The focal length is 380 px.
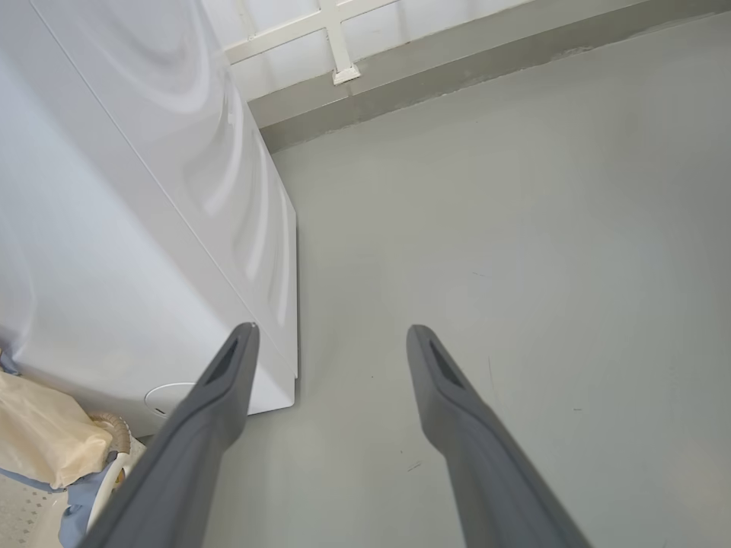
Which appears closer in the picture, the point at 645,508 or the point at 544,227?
the point at 645,508

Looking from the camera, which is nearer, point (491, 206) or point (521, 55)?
point (491, 206)

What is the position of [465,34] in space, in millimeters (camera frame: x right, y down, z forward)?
(253, -607, 976)

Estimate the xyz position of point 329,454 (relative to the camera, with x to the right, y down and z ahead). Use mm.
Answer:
(-40, 200, 419)

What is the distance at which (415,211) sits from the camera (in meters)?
0.67

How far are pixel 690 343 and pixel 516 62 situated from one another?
0.75 m

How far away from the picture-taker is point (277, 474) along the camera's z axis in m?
0.42

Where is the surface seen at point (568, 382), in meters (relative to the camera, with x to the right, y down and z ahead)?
(0.208, 0.112, 0.413)

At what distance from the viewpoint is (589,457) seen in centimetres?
36.4

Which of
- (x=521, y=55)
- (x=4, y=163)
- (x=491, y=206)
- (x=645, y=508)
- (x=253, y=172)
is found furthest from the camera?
(x=521, y=55)

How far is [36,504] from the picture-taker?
431 millimetres

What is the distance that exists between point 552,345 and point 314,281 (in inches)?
13.43

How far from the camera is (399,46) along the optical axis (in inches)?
41.27

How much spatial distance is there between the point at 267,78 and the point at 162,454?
3.659 ft

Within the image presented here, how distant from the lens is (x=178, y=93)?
337 mm

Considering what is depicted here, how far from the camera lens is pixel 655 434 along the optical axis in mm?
363

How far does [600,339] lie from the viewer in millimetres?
436

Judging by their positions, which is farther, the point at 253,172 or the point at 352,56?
the point at 352,56

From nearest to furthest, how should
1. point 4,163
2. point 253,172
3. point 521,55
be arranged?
1. point 4,163
2. point 253,172
3. point 521,55

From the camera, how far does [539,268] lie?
52.0 cm

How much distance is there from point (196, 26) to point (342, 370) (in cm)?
46.0

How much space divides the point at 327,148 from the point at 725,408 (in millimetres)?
801

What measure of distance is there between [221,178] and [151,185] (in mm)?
140
